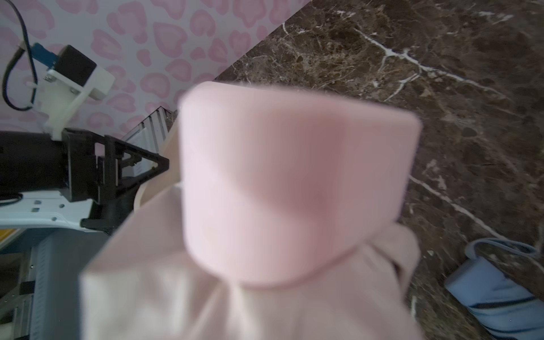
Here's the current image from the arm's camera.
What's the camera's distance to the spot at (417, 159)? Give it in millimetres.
296 mm
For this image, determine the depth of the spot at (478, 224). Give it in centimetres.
25.0 cm
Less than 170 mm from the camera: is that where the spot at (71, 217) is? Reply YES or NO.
NO
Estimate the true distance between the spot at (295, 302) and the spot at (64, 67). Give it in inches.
11.2 in
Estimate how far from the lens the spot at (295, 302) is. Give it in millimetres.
72 mm
